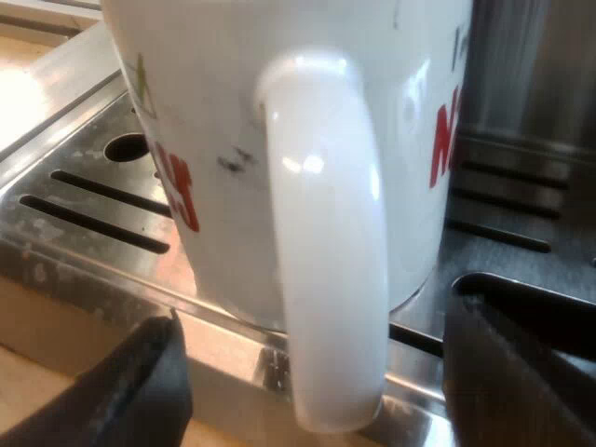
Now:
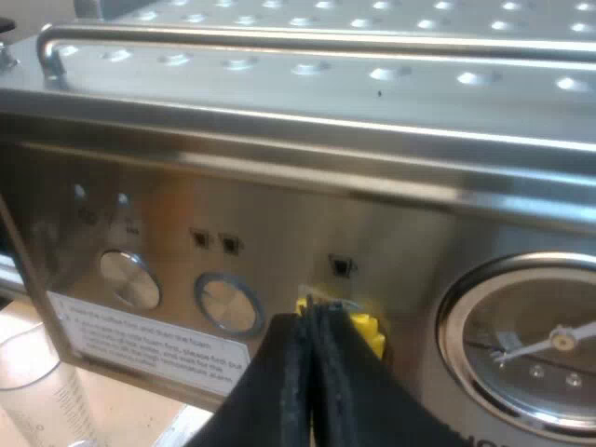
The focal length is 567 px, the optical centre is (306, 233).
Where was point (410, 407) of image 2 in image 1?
on the gripper
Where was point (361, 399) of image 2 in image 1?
on the gripper
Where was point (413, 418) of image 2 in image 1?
on the gripper
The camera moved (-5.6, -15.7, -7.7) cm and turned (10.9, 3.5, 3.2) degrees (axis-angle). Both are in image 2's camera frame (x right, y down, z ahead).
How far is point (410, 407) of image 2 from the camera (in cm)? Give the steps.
In image 1: it moves with the camera, so can't triangulate
Depth ≈ 8.7 cm
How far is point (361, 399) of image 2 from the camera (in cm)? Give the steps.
In image 1: it moves with the camera, so can't triangulate
Depth ≈ 8.6 cm
